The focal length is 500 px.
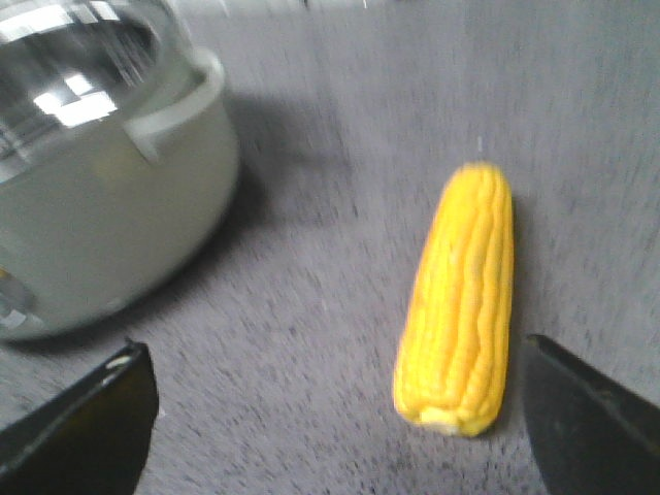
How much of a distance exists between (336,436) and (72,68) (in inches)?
13.46

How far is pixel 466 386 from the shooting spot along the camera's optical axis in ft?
0.700

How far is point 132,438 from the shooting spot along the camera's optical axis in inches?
3.78

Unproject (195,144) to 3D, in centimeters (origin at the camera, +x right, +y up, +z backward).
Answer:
(-8.4, 5.5, -30.5)

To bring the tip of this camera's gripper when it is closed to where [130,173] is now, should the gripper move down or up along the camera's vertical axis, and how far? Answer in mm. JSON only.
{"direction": "up", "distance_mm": 66}

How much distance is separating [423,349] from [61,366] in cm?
23.1

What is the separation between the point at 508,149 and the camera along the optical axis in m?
0.355

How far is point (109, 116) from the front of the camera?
0.256 metres

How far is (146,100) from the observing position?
27.1 centimetres

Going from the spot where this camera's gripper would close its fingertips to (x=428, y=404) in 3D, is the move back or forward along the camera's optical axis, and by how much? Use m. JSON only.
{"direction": "forward", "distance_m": 0.101}

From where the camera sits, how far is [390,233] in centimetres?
33.1

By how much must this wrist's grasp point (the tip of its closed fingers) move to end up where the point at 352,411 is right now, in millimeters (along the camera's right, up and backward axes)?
(9, -59, -147)

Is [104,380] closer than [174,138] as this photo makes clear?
Yes

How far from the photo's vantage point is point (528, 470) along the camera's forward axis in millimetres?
229

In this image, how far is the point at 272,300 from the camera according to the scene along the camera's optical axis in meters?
0.318

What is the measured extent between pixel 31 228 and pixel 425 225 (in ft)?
0.733

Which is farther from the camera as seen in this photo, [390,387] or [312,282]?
[312,282]

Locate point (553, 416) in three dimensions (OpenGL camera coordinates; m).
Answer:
(0.040, -0.032, -0.092)

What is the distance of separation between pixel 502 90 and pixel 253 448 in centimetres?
31.5

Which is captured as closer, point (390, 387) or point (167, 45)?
point (390, 387)

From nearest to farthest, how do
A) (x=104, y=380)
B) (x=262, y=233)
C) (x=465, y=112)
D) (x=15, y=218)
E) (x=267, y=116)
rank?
(x=104, y=380)
(x=15, y=218)
(x=262, y=233)
(x=465, y=112)
(x=267, y=116)

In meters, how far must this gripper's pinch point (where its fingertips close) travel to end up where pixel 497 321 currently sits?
0.139

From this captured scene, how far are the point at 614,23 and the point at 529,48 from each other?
7.3cm

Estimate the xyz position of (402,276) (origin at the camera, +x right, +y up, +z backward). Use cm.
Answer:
(4.2, -2.4, -30.8)

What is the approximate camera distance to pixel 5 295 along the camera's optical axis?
268mm

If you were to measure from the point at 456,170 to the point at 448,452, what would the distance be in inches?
7.43

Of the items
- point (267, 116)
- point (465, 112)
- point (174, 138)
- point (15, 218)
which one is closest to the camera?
point (15, 218)
